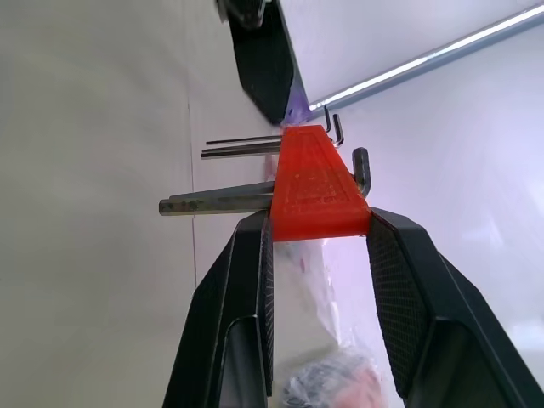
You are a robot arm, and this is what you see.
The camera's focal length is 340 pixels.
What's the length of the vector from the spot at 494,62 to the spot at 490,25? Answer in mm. 90 mm
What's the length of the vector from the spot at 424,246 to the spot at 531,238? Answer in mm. 736 mm
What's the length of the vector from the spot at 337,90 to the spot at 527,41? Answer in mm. 443 mm
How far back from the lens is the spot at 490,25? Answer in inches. 30.8 in
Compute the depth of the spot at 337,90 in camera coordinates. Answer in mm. 937 mm
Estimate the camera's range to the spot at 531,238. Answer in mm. 634 mm
